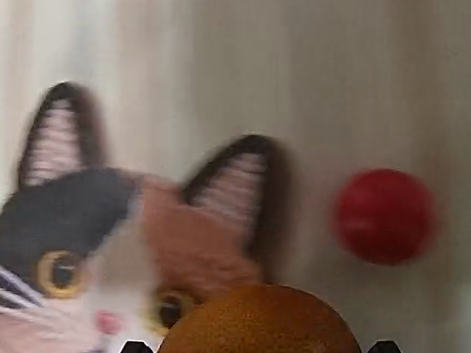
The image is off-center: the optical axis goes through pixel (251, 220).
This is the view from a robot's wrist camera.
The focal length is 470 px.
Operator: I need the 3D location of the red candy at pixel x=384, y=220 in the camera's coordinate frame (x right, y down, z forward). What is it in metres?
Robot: (0.035, -0.002, 0.126)
